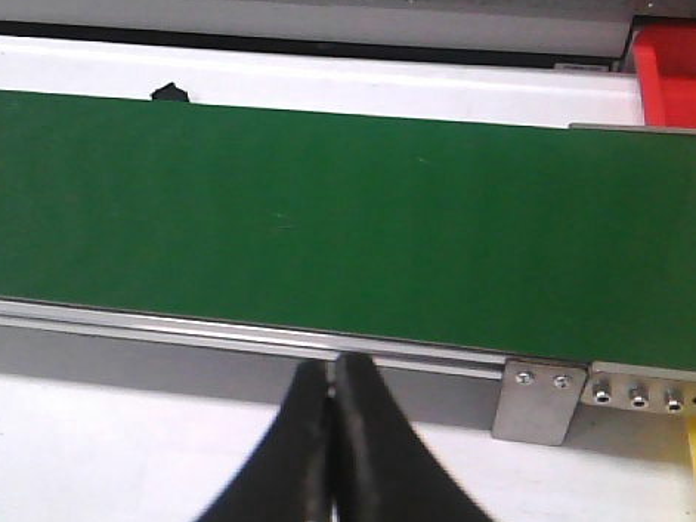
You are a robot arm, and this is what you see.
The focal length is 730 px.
Find the depth of the metal bracket at pixel [541, 398]. Give it in m. Round it.

The camera is 0.33 metres from the metal bracket at pixel [541, 398].

Tell me whether the red tray at pixel [690, 62] is closer to the camera than the point at [458, 490]. Reply YES or NO.

NO.

Please determine whether the point at [470, 241] is closer to the camera than the point at [290, 76]. Reply YES or NO.

YES.

I need to know: is the point at [45, 296] over 0.1 metres from the camera? Reply YES or NO.

YES.

Between the point at [346, 119] and the point at [525, 278], which is nearer the lens?

Going with the point at [525, 278].

Say how far the metal bracket at pixel [541, 398] is from the red tray at pixel [690, 62]. Give it in m. Round it.

Estimated: 0.32 metres.

